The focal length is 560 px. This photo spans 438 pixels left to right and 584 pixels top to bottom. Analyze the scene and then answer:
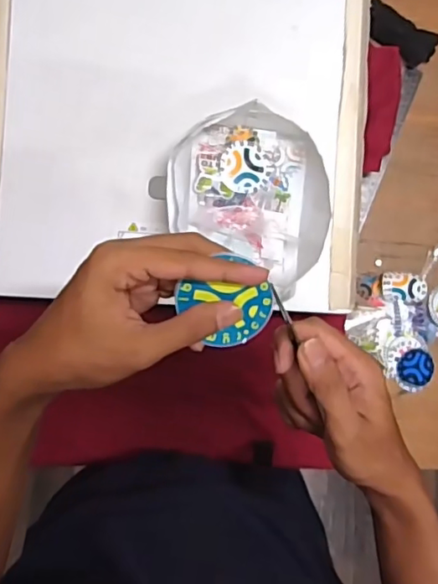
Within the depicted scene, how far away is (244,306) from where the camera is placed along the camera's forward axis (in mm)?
347

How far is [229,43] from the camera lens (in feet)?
1.929

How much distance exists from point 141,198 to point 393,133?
403 mm

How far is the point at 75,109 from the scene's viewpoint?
57.3 cm

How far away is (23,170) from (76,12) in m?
0.175

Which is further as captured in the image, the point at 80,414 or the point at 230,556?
the point at 80,414

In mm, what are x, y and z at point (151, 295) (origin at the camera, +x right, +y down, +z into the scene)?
(-44, 2, 364)

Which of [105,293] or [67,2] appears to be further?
[67,2]

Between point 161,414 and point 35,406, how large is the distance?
41.2 cm

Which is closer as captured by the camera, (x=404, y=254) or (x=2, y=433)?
(x=2, y=433)

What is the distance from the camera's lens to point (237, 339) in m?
0.354

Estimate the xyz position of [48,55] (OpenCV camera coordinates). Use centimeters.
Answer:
(-17.7, -24.5, 57.4)

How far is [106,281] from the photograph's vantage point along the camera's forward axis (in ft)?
1.047

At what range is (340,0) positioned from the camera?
59.2 cm

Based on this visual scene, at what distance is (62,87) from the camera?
1.877ft

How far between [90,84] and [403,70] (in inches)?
17.36

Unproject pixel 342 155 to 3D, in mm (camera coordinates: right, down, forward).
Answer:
(133, -147, 592)

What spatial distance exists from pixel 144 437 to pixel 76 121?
40.9 cm

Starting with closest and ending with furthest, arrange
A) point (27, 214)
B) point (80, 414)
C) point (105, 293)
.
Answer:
point (105, 293) → point (27, 214) → point (80, 414)

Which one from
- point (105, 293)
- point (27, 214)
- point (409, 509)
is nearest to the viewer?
point (105, 293)

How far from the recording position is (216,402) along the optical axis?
0.750 metres

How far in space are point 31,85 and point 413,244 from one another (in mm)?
525

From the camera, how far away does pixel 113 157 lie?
575 mm
